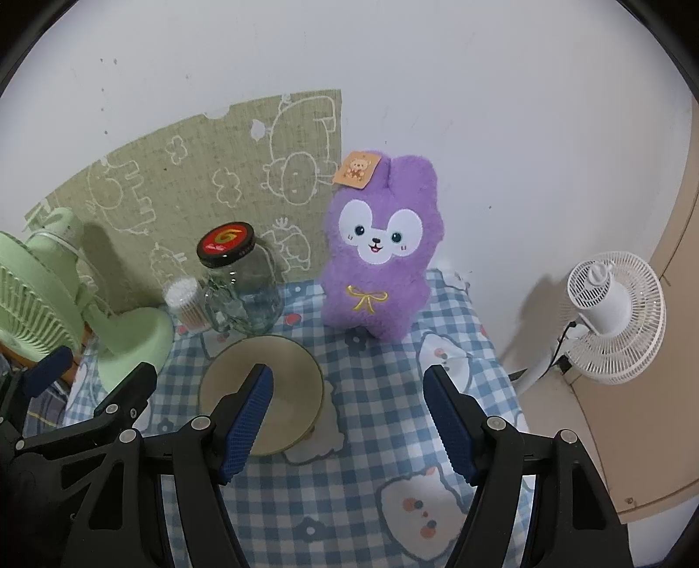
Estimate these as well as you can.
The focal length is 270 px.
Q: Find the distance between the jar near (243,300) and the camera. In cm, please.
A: About 30.3 centimetres.
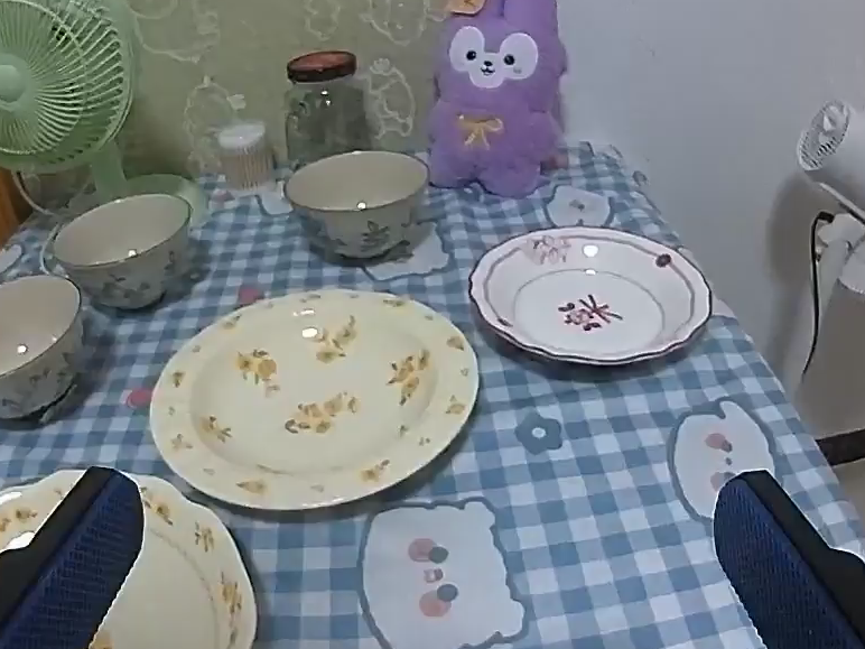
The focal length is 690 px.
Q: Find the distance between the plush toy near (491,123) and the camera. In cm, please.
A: About 66.5 centimetres.
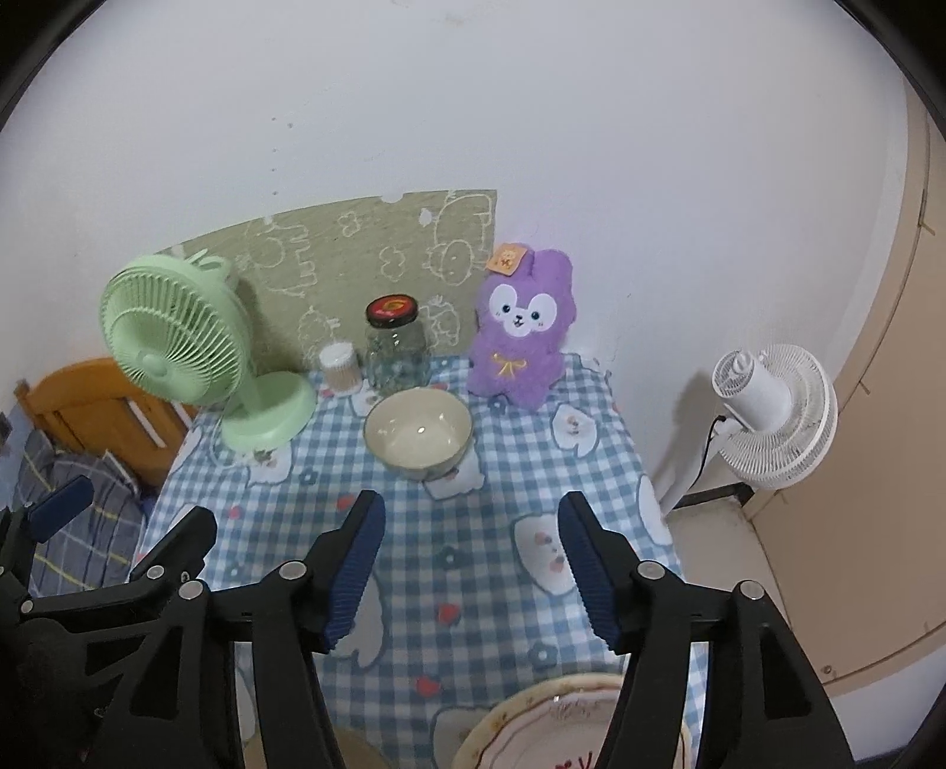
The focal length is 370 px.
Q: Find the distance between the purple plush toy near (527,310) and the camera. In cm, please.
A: About 45.6 centimetres.
